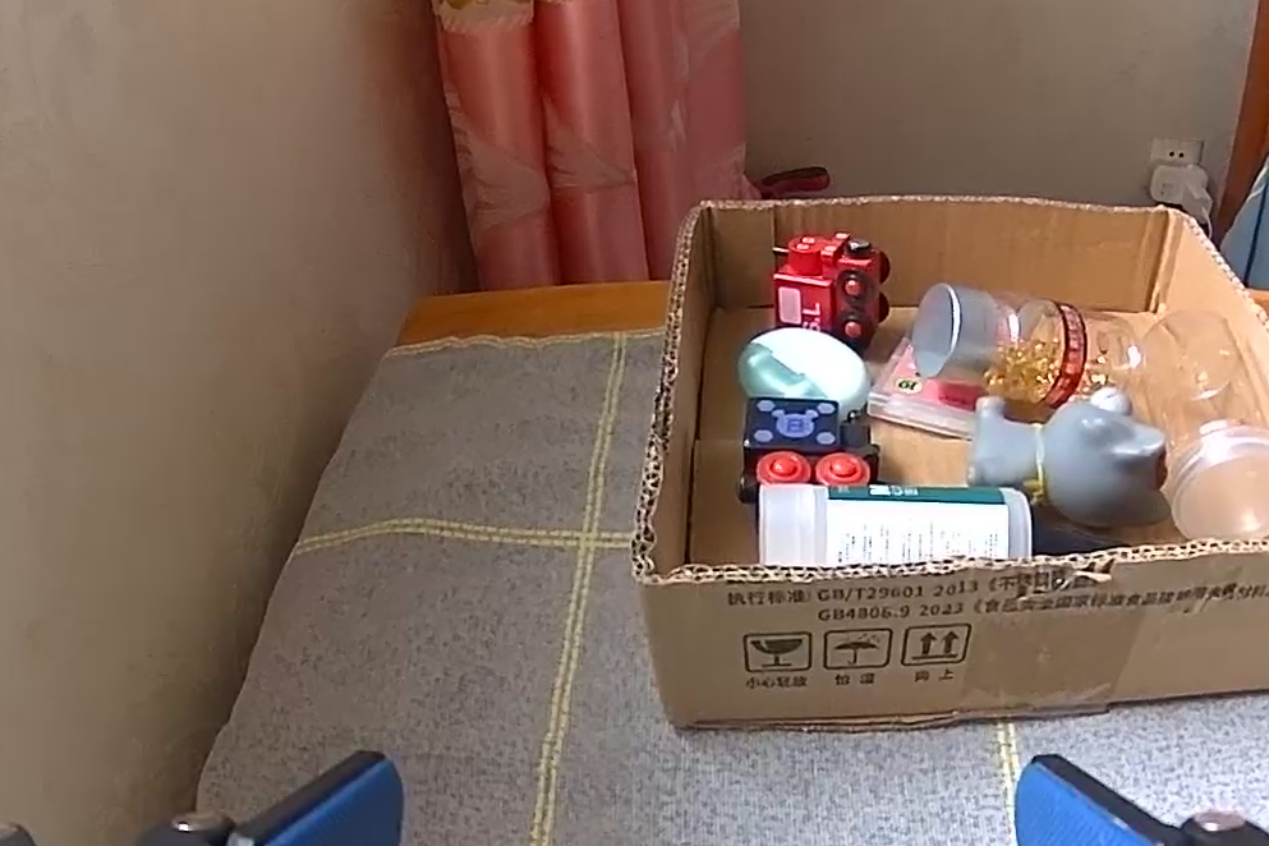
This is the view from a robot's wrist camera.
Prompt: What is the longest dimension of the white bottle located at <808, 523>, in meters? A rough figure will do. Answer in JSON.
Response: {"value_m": 0.08}

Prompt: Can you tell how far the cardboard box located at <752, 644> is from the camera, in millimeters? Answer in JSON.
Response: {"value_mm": 285}

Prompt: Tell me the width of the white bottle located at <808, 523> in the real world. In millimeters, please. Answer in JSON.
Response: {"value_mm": 24}

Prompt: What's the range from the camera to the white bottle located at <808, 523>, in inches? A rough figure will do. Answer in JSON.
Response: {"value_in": 11}

